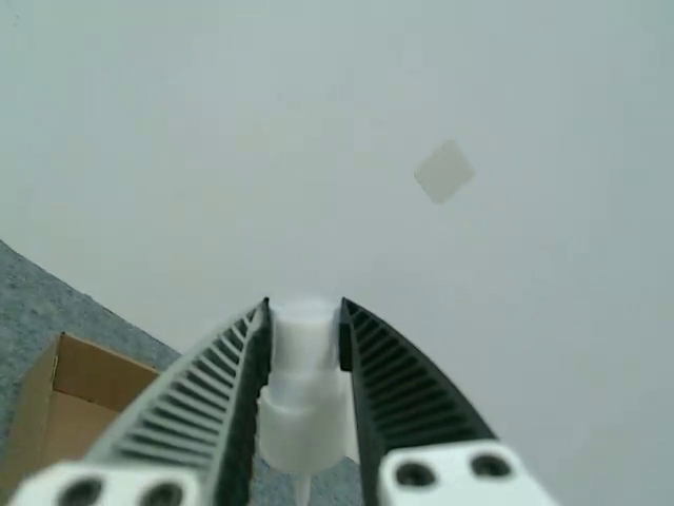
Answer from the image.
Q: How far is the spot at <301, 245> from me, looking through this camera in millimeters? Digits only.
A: 539
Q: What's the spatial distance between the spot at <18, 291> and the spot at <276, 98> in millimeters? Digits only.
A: 304
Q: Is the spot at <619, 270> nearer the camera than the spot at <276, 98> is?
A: no
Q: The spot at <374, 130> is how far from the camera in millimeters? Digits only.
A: 509
